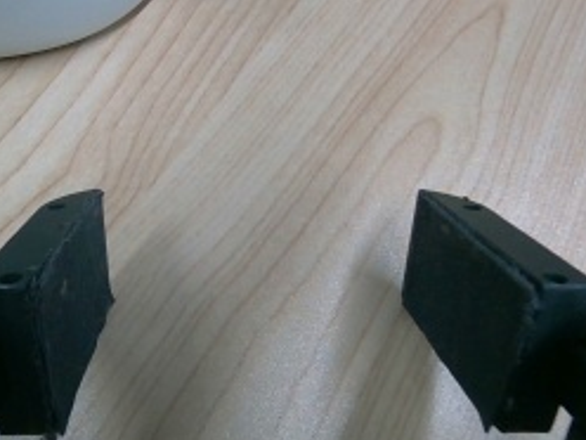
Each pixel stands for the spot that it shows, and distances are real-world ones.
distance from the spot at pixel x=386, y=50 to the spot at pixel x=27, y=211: 10.1 centimeters
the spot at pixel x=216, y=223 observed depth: 11.3 centimeters
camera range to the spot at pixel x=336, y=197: 12.0 centimeters
